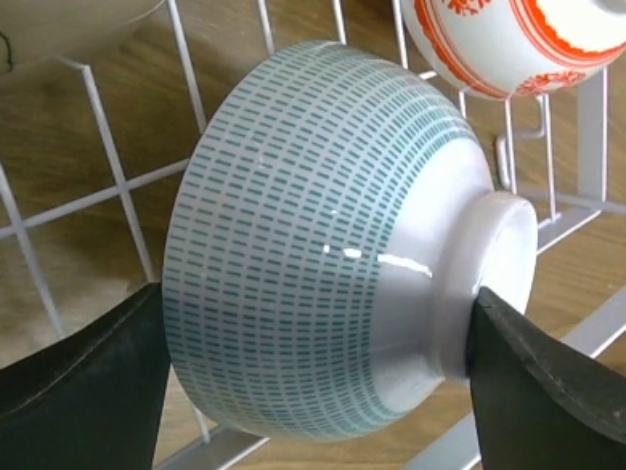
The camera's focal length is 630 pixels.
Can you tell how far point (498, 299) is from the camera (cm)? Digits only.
13.0
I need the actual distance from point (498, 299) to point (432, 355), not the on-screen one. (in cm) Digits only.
2.0
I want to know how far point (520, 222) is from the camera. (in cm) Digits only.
15.4
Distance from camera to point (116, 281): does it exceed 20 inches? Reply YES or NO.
NO
